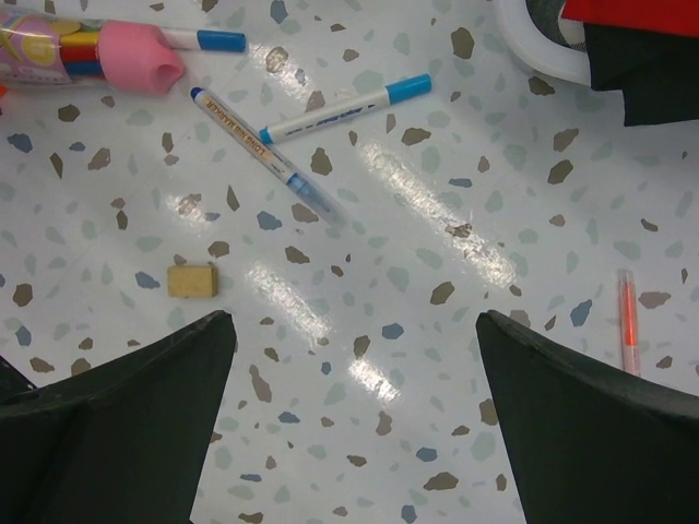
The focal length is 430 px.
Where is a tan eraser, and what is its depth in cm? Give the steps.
Position in the image: (188, 281)
Endpoints: (168, 281), (216, 281)
Apparent size = 216 - 168 = 48 px
Real size ≈ 3.4 cm
Depth = focal length * real size / apparent size = 430 * 3.4 / 48 = 30.5 cm
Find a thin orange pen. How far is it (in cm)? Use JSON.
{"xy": [627, 288], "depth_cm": 30.5}
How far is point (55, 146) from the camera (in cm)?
31.0
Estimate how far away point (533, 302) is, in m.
0.31
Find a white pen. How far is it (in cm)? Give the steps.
Position in the image: (214, 108)
Endpoints: (193, 88), (342, 223)
Apparent size = sqrt((342 - 193)^2 + (223 - 88)^2) = 201 px
Real size ≈ 13.9 cm
Depth = focal length * real size / apparent size = 430 * 13.9 / 201 = 29.7 cm
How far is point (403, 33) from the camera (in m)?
0.30
